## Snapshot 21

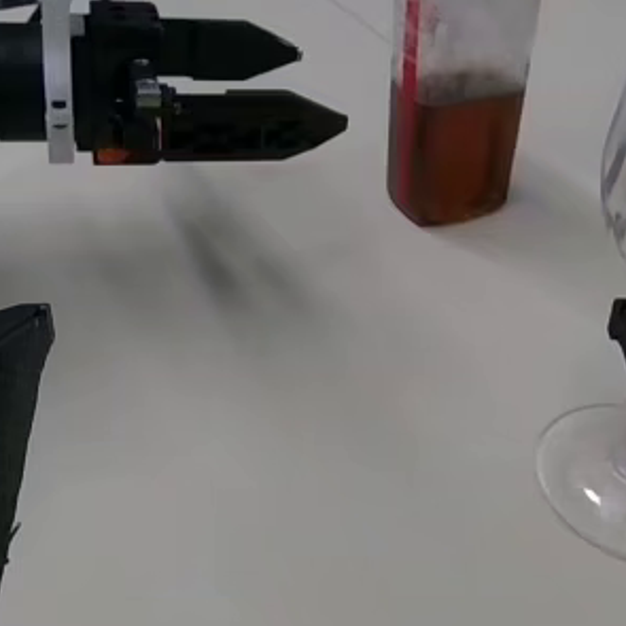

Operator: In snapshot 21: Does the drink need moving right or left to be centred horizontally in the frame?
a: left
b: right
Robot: a
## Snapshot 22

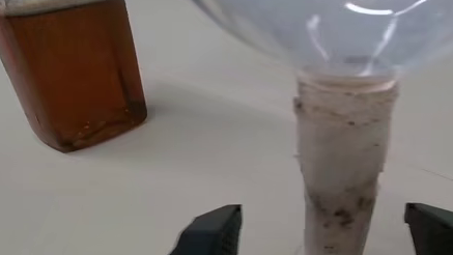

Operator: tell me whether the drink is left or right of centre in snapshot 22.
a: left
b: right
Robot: a
